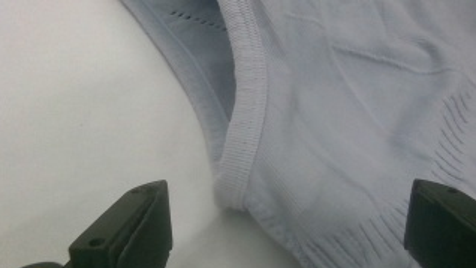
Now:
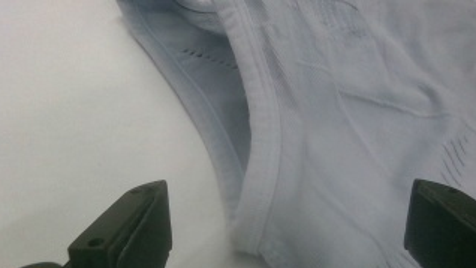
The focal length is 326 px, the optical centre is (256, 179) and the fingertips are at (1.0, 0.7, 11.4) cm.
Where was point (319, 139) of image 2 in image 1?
[310, 95]
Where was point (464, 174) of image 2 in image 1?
[466, 131]
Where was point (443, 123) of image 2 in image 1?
[444, 78]
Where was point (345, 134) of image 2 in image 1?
[338, 90]
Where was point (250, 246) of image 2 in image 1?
[235, 200]
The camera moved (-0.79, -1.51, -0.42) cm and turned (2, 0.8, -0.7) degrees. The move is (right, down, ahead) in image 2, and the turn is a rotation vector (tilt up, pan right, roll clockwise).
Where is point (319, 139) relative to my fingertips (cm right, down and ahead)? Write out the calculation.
Same point in image 1: (310, 95)
Lens distortion: small
Without the rotation = (310, 95) rotated by (-2, -0.8, 0.7) degrees = (306, 108)
Shift in y = 108 - 139 = -31 px
Pixels from centre = 108 - 179 = -71 px
Depth = (focal length · move down - pixels from centre · move ahead) / shift = (326 · (-1.51) - (-71) · (-0.42)) / (-31) = (-492.26 - 29.82) / (-31) = -522.08 / (-31) = 16.8 cm
Right of the camera = (x - centre x) · depth / focal length = (319 - 256) · 16.8 / 326 = 3.2 cm
Down from the camera = (y - centre y) · depth / focal length = (139 - 179) · 16.8 / 326 = -2.1 cm
Offset = (right, down, depth) - fingertips = (3.2, -2.1, 16.8) - (1.0, 0.7, 11.4) = (2.2, -2.8, 5.4) cm
Would closing now pinch that exact spot? no
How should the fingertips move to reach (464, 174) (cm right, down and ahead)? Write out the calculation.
Same point in image 1: (466, 131)
Lens distortion: small
Without the rotation = (466, 131) rotated by (-2, -0.8, 0.7) degrees = (459, 145)
Shift in y = 145 - 174 = -29 px
Pixels from centre = 145 - 179 = -34 px
Depth = (focal length · move down - pixels from centre · move ahead) / shift = (326 · (-1.51) - (-34) · (-0.42)) / (-29) = (-492.26 - 14.28) / (-29) = -506.54 / (-29) = 17.5 cm
Right of the camera = (x - centre x) · depth / focal length = (464 - 256) · 17.5 / 326 = 11.2 cm
Down from the camera = (y - centre y) · depth / focal length = (174 - 179) · 17.5 / 326 = -0.3 cm
Offset = (right, down, depth) - fingertips = (11.2, -0.3, 17.5) - (1.0, 0.7, 11.4) = (10.2, -1.0, 6.1) cm
Would closing now pinch that exact spot? no
